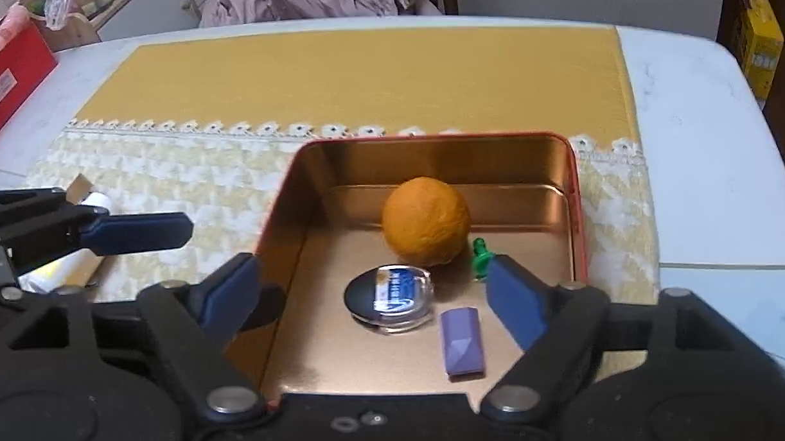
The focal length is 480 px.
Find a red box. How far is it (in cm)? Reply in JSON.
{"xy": [23, 61], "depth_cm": 68.9}
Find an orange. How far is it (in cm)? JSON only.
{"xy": [426, 221], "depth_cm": 26.7}
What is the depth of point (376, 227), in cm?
33.2
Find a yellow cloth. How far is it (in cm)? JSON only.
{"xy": [562, 79], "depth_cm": 40.3}
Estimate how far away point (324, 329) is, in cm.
28.7
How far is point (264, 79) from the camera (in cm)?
51.1
